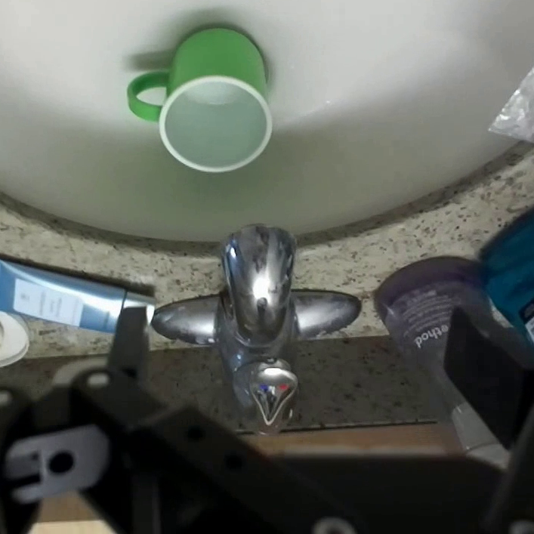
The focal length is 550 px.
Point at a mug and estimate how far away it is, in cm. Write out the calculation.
Pixel: (218, 63)
Edges: (174, 54), (256, 158)
Span in the image = sqrt((256 - 174)^2 + (158 - 54)^2) = 132 px
Physical span ≈ 9.3 cm
Distance = focal length * physical span / span in the image = 550 * 9.3 / 132 = 38.8 cm
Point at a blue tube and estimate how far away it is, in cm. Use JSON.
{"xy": [54, 297], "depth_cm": 38.7}
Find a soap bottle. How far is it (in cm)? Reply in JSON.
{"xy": [434, 311], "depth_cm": 36.9}
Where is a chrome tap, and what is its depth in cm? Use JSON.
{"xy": [260, 284], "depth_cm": 29.8}
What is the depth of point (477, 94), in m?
0.38
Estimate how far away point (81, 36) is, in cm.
39.2
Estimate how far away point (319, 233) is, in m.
0.39
